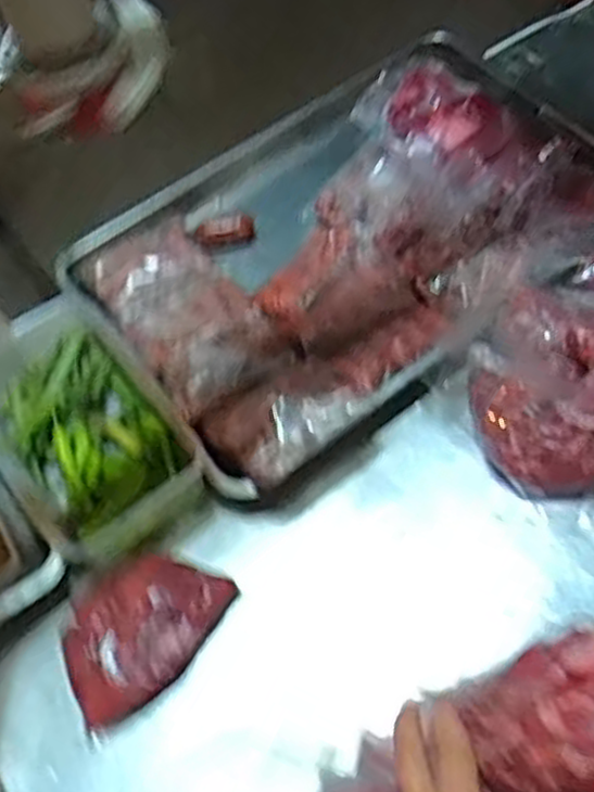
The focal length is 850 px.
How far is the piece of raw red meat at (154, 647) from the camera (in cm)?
75.3
